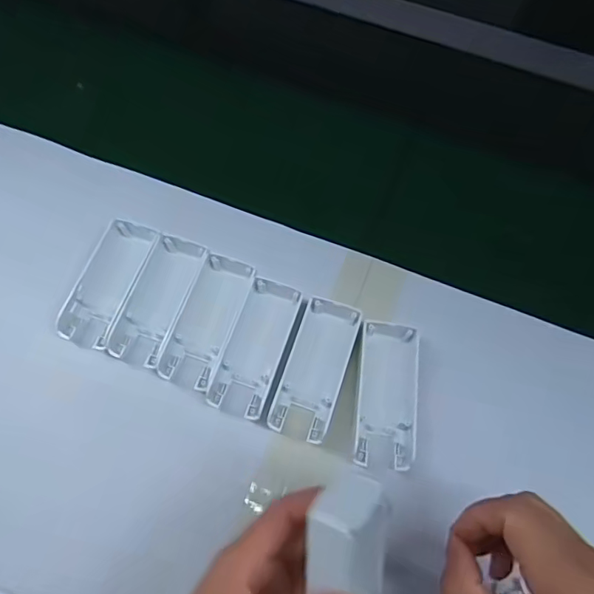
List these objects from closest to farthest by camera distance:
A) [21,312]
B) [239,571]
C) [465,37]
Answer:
[239,571], [21,312], [465,37]

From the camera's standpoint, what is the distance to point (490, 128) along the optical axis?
51.3 centimetres

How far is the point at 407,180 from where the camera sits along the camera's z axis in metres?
0.549

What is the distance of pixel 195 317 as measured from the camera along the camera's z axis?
0.421m

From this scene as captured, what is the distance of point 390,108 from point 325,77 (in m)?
0.081

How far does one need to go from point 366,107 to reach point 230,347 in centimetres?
31.9

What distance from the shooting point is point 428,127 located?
534mm

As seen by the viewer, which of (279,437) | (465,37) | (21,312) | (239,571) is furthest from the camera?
(465,37)

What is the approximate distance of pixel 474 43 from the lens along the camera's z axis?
0.514 metres

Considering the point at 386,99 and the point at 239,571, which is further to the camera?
the point at 386,99

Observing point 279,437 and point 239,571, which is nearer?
point 239,571

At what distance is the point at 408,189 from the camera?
0.550 meters

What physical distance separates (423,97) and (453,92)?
31 mm

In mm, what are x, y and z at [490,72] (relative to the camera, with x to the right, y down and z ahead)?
(197, -228, 506)

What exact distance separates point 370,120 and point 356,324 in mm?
271

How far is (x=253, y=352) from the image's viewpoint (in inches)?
15.97

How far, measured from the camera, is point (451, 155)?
20.97 inches

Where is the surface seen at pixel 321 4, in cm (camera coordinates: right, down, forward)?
(2.7, -31.8, 54.0)

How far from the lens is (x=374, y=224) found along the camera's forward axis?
562 mm

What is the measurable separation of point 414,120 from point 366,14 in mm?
125

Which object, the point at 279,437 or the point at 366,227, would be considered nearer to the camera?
the point at 279,437

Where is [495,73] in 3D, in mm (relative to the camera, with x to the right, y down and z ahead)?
(200, -226, 503)

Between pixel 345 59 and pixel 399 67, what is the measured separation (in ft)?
0.196
